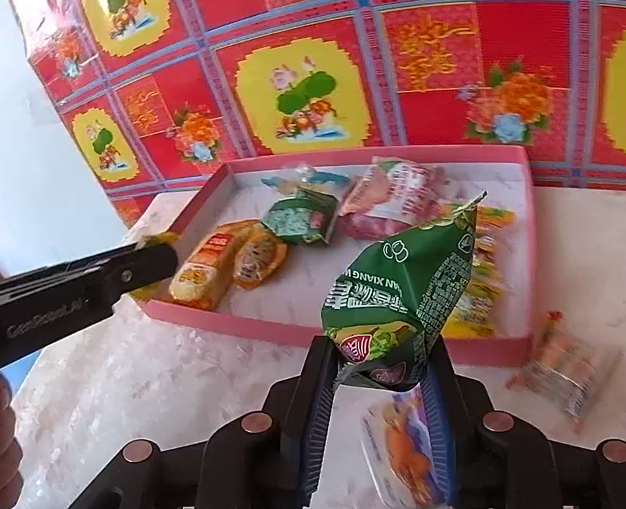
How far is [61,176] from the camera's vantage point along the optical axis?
0.586 m

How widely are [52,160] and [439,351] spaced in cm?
69.5

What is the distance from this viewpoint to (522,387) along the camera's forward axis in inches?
6.86

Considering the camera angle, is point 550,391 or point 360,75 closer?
point 550,391

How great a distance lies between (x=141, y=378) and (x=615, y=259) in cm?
34.0

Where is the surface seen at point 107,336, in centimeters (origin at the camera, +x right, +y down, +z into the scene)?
(-18.3, 7.1, 31.1)

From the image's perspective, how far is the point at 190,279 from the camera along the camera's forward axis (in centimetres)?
28.7

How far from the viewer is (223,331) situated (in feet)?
0.876

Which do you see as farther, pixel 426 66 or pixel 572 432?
pixel 426 66

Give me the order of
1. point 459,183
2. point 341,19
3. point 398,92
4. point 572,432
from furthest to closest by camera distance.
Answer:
point 459,183 > point 398,92 > point 341,19 > point 572,432

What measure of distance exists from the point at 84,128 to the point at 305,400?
504 mm

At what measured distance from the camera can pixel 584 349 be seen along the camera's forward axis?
0.519 ft

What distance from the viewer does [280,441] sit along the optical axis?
0.076 meters

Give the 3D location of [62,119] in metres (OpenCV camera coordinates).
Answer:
(-0.356, -0.178, 0.447)

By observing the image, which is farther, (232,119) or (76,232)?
(76,232)

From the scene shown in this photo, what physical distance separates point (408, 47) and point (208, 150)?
0.231m

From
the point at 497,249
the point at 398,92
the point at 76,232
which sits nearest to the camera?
the point at 497,249

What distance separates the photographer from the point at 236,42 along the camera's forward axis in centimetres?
29.1

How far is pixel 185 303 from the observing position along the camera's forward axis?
0.915 feet

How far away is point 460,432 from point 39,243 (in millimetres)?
1107

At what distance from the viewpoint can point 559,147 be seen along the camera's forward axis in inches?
9.89

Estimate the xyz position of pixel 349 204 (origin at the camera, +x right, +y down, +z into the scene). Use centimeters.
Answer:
(2.5, -3.5, 27.5)
